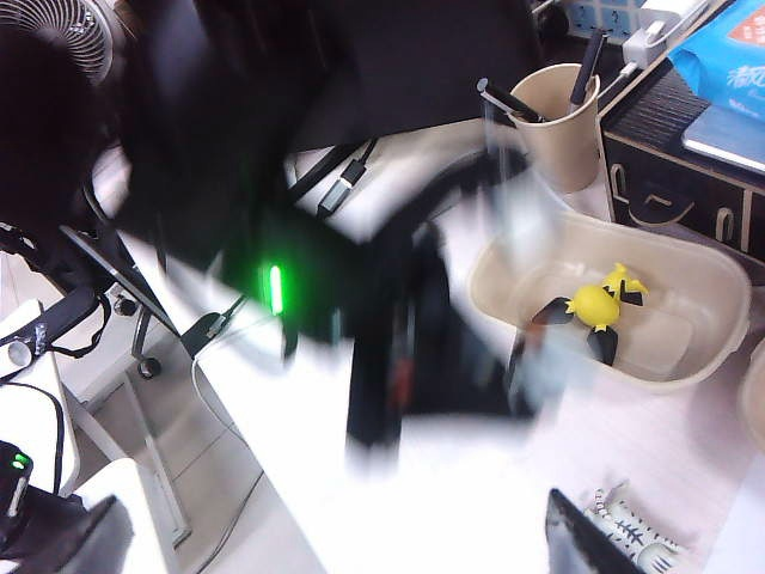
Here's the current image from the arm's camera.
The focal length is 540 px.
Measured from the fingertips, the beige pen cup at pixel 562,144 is 16.5 inches away.
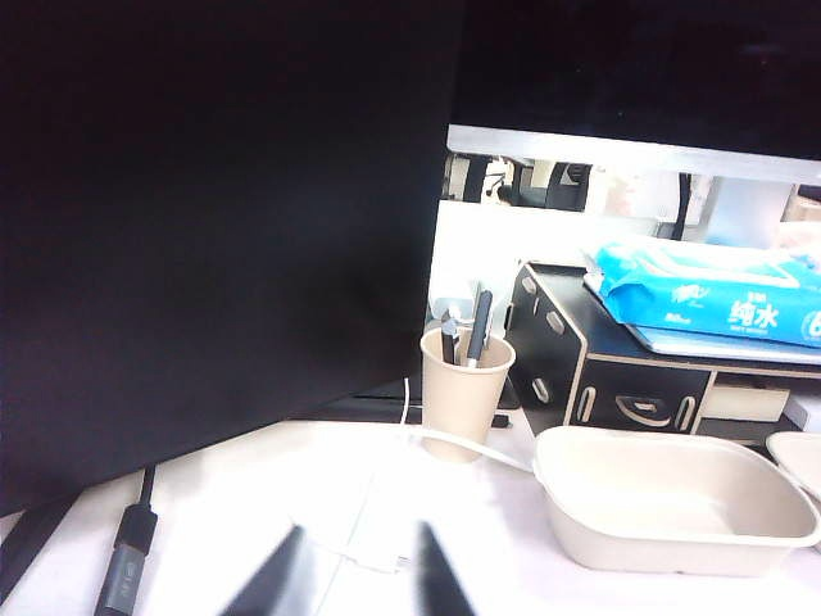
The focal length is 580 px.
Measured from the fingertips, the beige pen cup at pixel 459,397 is 13.7 inches away.
